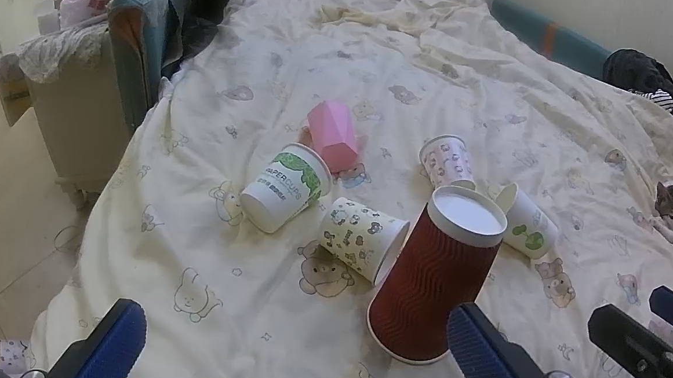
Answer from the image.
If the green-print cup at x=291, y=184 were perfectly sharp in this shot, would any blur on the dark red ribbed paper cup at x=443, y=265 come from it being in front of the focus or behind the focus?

in front of the focus

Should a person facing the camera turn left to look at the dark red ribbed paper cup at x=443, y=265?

yes

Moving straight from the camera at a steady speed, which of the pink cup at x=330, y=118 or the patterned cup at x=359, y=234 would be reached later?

the pink cup

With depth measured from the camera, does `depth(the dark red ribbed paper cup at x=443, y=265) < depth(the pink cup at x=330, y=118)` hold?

yes

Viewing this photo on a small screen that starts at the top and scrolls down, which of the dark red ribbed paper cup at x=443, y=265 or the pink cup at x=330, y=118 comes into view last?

the dark red ribbed paper cup

